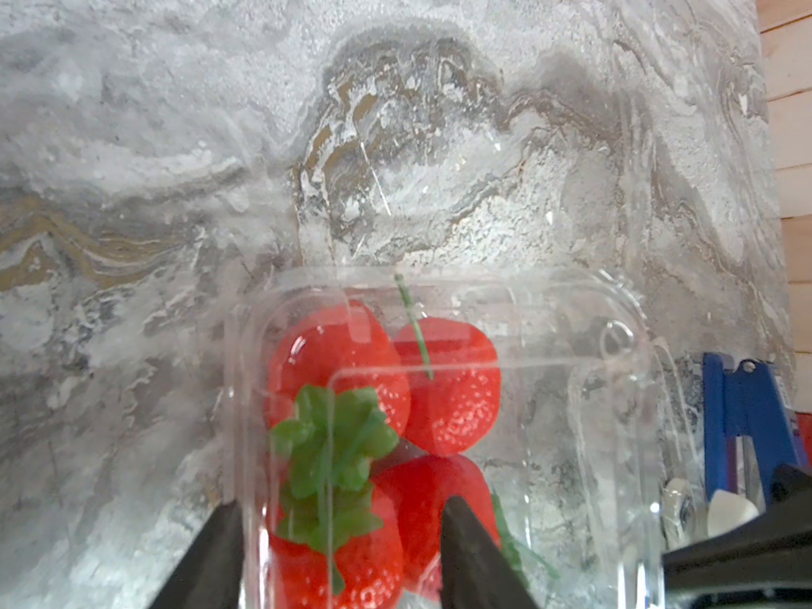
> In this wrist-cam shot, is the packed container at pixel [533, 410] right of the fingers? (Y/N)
Y
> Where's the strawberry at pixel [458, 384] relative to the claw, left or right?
right
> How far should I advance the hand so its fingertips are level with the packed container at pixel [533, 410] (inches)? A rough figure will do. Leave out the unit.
4
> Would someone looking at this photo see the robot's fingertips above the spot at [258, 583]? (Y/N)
Y
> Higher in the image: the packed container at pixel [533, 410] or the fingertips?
the packed container at pixel [533, 410]
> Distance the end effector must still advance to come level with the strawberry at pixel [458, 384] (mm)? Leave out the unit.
41
